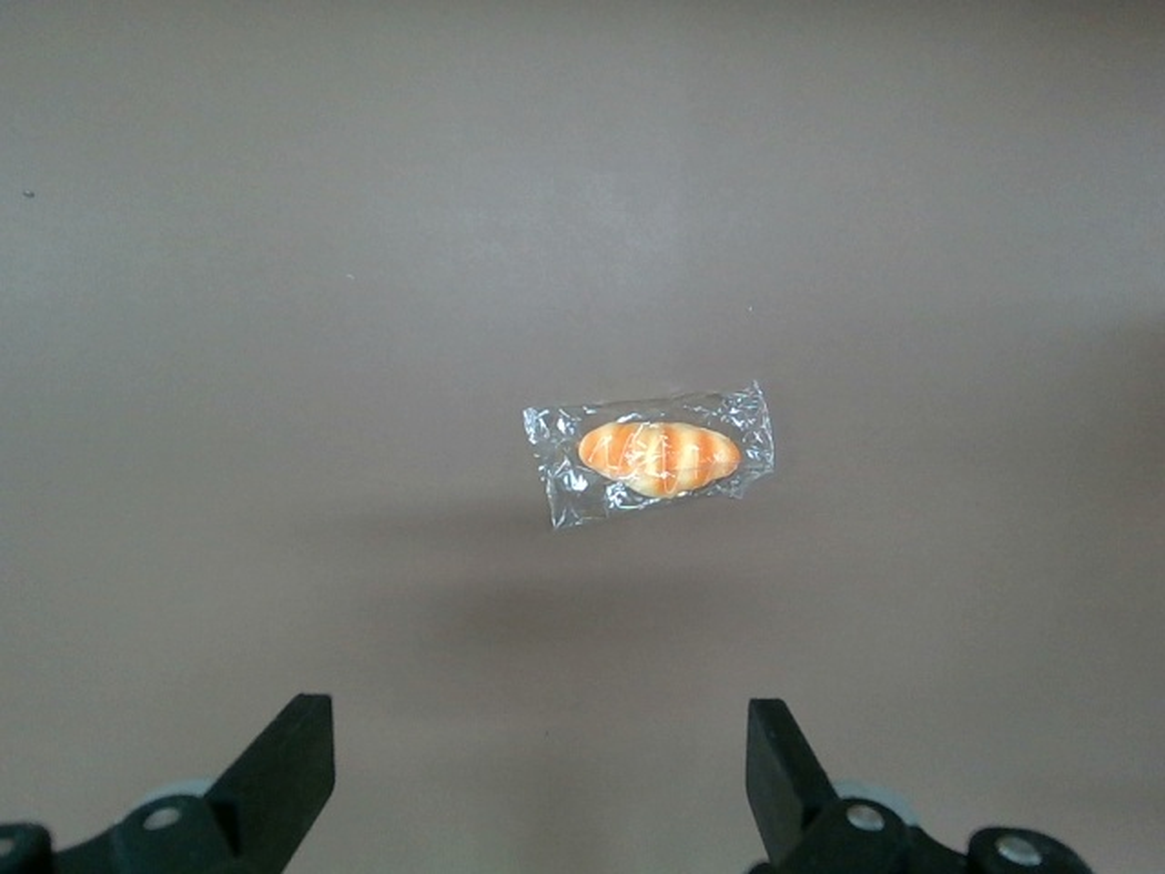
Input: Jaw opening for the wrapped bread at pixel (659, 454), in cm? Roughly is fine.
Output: 6 centimetres
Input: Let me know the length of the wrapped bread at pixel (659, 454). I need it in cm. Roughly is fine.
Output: 14 centimetres
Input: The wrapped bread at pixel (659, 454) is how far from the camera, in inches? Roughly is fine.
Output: 23 inches
